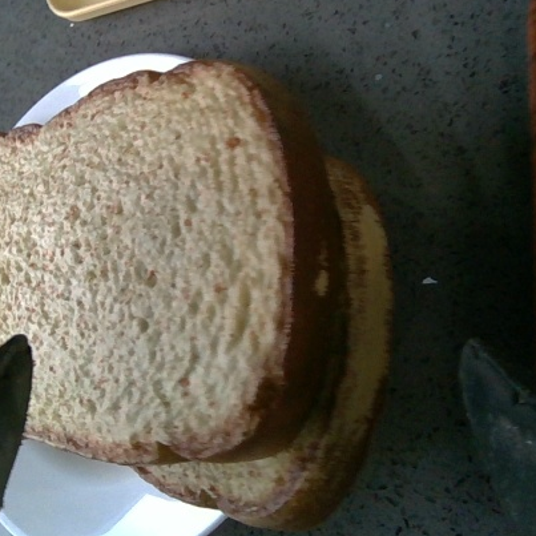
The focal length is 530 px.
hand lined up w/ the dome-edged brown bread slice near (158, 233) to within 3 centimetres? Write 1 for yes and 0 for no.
1
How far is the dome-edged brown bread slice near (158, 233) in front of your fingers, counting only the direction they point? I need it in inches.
1.5 inches along the approach axis.
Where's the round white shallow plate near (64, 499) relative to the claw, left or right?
Confirmed: left.
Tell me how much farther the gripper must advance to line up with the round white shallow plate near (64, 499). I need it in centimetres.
It's 4.4 centimetres.
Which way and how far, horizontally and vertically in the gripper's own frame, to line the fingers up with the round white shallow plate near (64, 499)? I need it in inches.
You'd move 2.3 inches to the left and 4.5 inches down.
